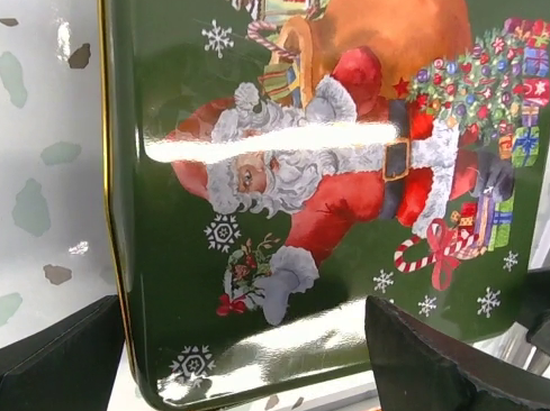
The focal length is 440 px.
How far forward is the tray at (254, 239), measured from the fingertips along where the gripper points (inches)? 0.3in from the fingertips.
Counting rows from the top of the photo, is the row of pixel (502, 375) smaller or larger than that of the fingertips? The row number is larger for pixel (502, 375).
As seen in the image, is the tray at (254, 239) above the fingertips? Yes.
